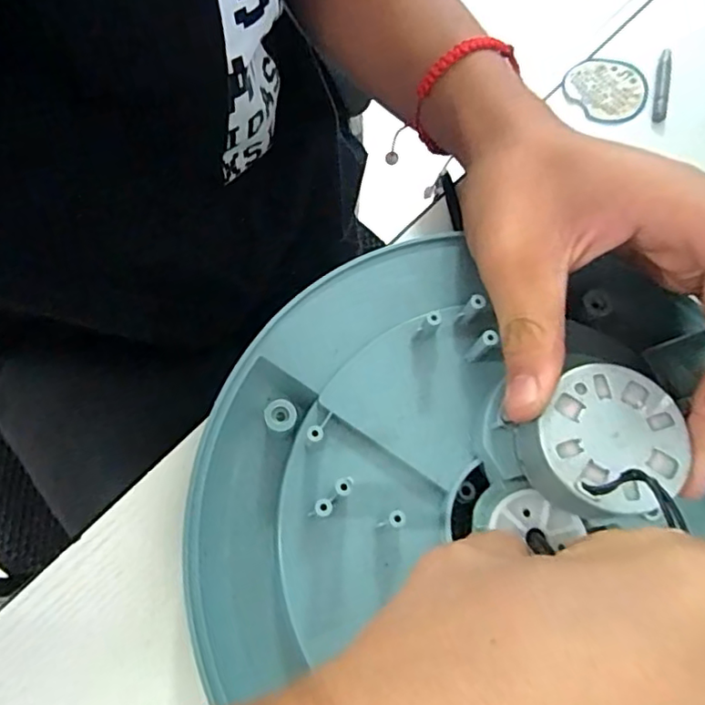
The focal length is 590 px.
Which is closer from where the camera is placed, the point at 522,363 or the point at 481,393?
the point at 522,363

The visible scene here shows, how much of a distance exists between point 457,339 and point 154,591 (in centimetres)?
15.6

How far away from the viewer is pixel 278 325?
0.243m

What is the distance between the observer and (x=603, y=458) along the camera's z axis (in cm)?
20.0

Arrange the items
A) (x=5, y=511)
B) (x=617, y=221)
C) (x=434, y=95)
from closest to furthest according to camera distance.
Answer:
(x=617, y=221), (x=434, y=95), (x=5, y=511)

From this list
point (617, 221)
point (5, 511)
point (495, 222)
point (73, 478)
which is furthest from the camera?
point (5, 511)

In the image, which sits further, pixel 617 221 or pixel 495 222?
pixel 495 222

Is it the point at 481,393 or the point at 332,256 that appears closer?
the point at 481,393

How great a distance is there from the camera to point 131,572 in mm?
230

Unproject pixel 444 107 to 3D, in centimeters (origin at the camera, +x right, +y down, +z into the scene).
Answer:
(4.2, -11.4, 27.5)

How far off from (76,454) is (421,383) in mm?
252

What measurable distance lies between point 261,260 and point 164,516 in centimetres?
20.3

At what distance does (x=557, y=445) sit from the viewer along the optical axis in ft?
0.660

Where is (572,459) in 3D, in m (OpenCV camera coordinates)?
(0.070, 0.034, 0.200)

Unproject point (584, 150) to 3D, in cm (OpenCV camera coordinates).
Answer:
(8.4, -7.4, 22.1)

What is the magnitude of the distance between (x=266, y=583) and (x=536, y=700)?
142 mm

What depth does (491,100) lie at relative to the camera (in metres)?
0.255

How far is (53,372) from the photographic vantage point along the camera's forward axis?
37.1 cm

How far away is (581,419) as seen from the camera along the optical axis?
20.4 centimetres

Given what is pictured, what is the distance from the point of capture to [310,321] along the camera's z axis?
0.246m

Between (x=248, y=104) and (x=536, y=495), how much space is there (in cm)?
24.4

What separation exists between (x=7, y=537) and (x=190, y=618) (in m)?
0.385

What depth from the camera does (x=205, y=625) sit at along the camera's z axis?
206 mm
